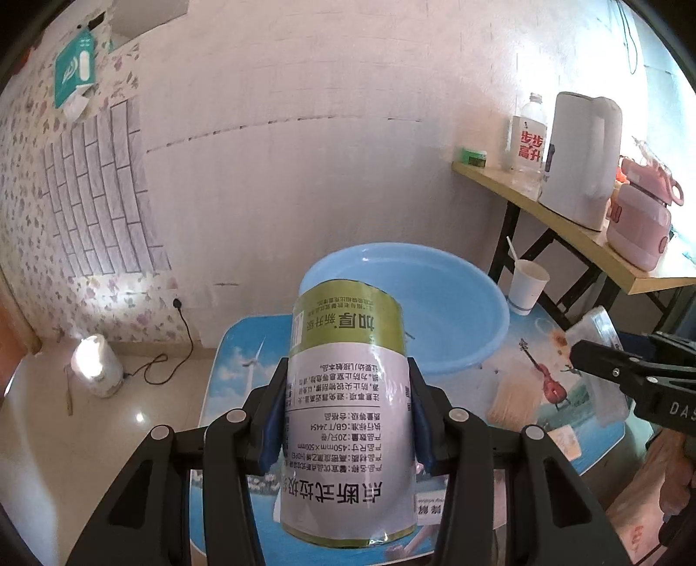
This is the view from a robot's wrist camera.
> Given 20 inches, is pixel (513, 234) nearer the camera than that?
No.
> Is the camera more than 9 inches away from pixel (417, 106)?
Yes.
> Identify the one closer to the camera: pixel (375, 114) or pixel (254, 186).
Pixel (375, 114).
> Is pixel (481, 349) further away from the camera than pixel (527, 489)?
Yes.
